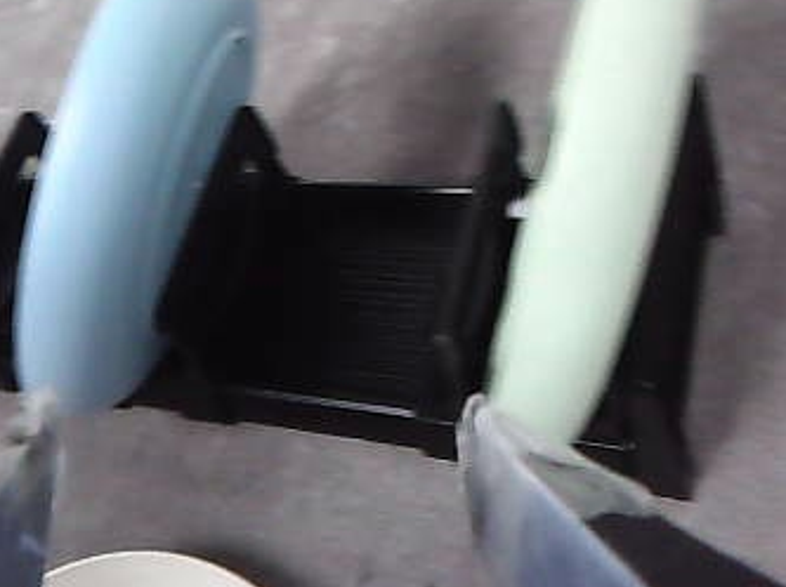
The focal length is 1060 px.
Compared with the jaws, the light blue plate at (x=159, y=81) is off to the left.
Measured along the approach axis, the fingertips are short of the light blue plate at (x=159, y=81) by 20.3 centimetres.
